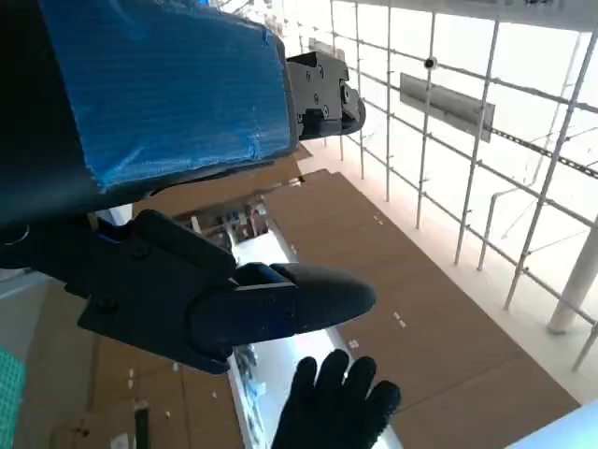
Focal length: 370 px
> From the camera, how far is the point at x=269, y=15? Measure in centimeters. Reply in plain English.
The point at x=269, y=15 lies at roughly 509.0 cm from the camera.
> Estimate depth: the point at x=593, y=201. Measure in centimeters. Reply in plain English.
Along the camera's viewing axis, the point at x=593, y=201 is 227.5 cm out.
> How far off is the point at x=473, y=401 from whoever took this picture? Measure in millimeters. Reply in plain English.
The point at x=473, y=401 sits 1754 mm from the camera.
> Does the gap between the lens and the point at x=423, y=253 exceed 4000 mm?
No.
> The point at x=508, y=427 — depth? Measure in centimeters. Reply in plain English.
The z-distance from the camera to the point at x=508, y=427 is 164.4 cm.
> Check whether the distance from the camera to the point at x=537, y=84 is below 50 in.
No.
